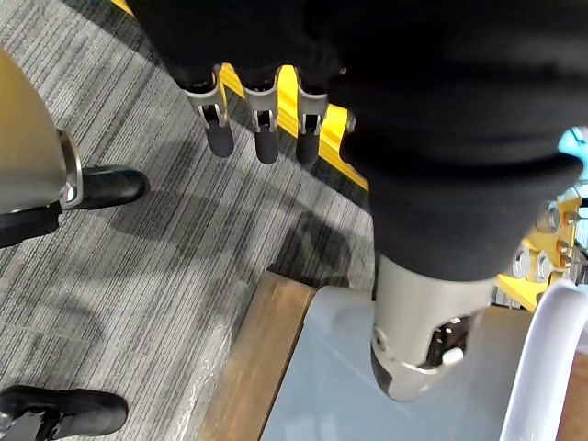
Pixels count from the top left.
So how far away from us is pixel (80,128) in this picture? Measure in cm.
52.1
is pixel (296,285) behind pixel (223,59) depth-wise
Yes
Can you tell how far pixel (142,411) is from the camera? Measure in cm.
54.1
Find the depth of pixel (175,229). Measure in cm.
56.9
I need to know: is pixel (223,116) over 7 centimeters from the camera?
Yes
